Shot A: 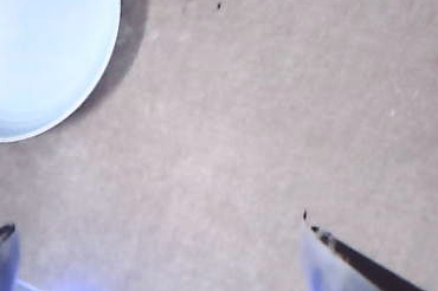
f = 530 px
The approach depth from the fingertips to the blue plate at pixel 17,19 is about 34.9 centimeters.
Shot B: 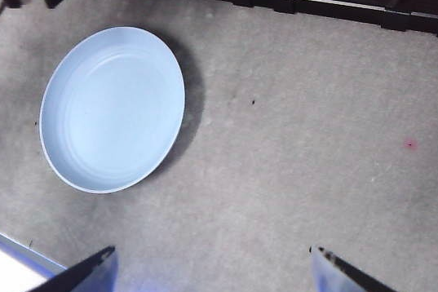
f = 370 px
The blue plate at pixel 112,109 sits 36.6 centimeters from the gripper's fingertips.
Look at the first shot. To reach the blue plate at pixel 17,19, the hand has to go left.
